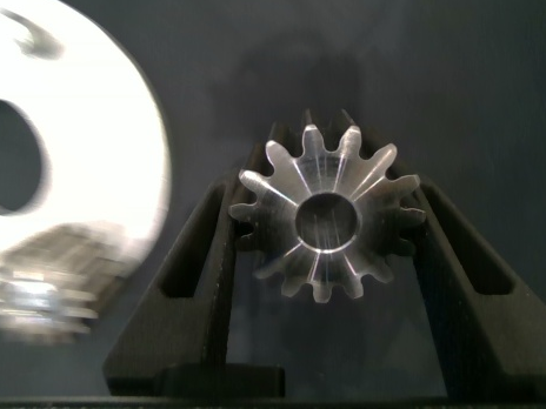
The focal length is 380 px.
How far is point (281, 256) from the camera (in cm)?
9.7
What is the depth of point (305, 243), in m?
0.095
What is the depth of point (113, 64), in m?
0.151
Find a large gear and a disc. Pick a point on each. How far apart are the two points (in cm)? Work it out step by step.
Large gear: pixel (327, 215), depth ≈ 9.7 cm
Disc: pixel (5, 51), depth ≈ 15.1 cm
Difference across the image ≈ 13.8 cm
Depth difference = 15.1 − 9.7 = 5.4 cm
Straight-line distance = √(difference across the image² + depth difference²) = √(13.8² + 5.4²) = 14.8 cm
